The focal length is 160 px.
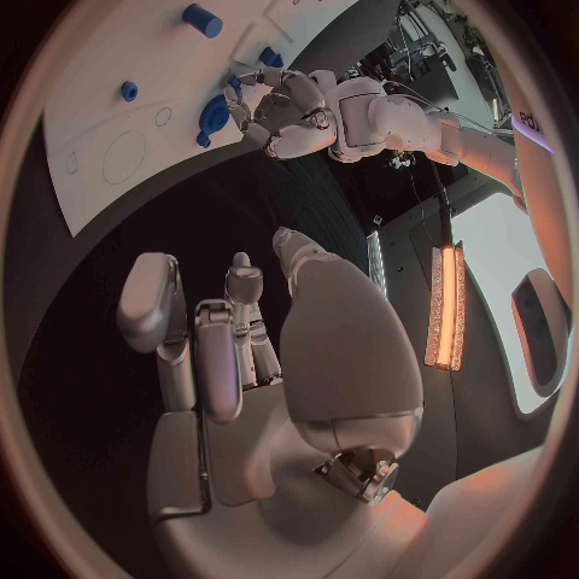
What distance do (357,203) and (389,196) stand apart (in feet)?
1.89

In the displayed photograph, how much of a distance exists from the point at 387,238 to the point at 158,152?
9.840ft

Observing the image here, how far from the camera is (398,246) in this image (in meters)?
2.09

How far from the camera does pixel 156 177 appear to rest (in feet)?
0.64

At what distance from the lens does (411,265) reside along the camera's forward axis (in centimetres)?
172.8

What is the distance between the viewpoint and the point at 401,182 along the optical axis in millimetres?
2052

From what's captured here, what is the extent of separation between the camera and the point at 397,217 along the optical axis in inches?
95.43

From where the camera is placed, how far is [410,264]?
1755mm

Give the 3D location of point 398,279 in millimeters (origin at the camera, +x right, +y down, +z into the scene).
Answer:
(1491, -91, 1801)

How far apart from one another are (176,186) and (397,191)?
3083 millimetres

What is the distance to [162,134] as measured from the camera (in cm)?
13.8

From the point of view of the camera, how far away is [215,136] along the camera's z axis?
0.25m

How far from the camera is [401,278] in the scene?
5.833ft

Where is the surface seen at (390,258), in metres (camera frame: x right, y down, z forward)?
(1.591, -0.353, 2.113)

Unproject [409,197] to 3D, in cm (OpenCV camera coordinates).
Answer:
(216.9, -126.4, 213.8)
